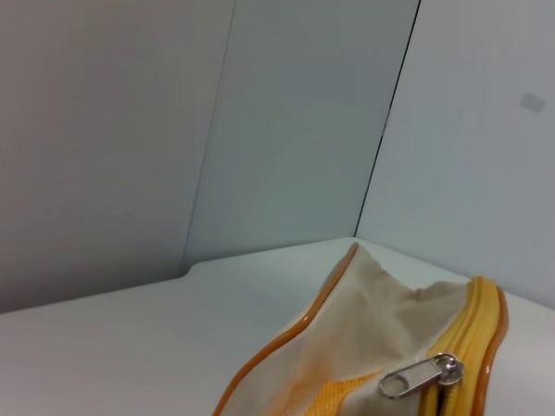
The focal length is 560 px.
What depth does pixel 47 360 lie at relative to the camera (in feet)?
1.258

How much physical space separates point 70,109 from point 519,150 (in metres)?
0.640

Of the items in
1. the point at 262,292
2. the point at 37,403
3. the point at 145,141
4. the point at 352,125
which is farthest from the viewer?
the point at 352,125

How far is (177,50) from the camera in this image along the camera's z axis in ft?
1.705

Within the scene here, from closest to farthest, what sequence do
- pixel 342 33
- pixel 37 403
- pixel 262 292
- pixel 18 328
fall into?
pixel 37 403 → pixel 18 328 → pixel 262 292 → pixel 342 33

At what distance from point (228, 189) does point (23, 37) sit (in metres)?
0.296

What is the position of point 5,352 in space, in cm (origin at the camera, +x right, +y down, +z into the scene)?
(-18.3, 9.7, 38.2)

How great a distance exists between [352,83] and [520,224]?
32.0 cm

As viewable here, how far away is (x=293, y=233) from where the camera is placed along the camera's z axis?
805 millimetres

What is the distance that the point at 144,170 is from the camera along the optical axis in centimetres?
53.1

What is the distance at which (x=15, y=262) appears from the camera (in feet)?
1.474

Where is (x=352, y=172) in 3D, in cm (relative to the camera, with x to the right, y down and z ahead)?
(12.0, -5.6, 90.2)

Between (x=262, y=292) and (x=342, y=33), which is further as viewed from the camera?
(x=342, y=33)

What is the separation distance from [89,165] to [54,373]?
0.181 m

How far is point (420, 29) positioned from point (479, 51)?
0.104 meters

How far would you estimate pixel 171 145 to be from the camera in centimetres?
55.0

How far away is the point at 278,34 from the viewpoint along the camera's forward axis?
0.643 m

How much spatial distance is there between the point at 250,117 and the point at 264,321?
24.1cm

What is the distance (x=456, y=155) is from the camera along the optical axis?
0.882 meters

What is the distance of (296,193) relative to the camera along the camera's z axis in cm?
78.2

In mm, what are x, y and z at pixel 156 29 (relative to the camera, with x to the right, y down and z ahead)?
(-105, -155, 492)

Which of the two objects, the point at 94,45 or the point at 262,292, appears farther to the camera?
the point at 262,292

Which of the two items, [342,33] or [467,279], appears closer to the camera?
[342,33]
